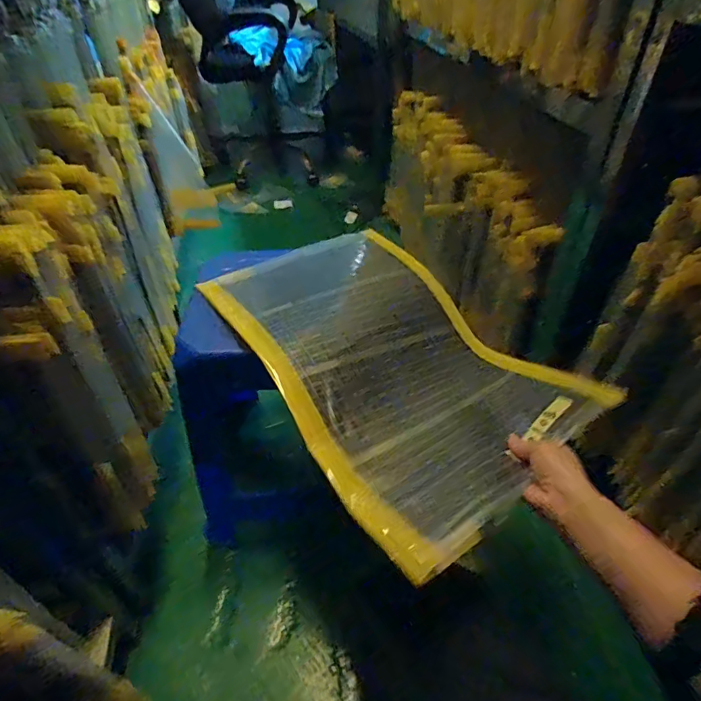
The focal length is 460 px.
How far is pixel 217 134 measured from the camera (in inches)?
90.77

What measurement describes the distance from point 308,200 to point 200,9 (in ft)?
2.71

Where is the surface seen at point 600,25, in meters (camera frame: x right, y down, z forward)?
(0.318, -0.414, 0.584)

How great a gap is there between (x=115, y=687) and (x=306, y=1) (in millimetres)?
2871

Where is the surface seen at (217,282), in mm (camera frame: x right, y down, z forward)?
(-210, -107, 722)

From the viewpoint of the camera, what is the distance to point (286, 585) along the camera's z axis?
0.80 metres

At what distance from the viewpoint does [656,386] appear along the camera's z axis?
60.1cm

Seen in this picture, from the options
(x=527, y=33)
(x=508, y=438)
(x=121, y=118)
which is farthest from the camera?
(x=121, y=118)

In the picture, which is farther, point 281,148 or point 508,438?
point 281,148

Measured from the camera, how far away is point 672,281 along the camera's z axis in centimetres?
55.5

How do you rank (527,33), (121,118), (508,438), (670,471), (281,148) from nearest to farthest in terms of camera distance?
(508,438) < (670,471) < (527,33) < (121,118) < (281,148)

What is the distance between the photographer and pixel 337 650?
0.74 meters

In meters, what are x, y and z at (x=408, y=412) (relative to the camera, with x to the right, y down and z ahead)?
(0.075, 0.080, 0.592)

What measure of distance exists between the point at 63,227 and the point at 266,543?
59.5 centimetres

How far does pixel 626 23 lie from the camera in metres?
0.57

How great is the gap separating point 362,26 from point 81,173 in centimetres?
182.7

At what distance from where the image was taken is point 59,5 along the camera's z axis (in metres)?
0.81

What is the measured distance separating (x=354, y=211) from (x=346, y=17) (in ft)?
3.00

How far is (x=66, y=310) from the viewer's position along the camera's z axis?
0.52 meters

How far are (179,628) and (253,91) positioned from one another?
7.120 feet

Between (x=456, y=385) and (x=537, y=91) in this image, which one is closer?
(x=456, y=385)

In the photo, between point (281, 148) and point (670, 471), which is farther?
point (281, 148)

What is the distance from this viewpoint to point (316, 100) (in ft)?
6.33
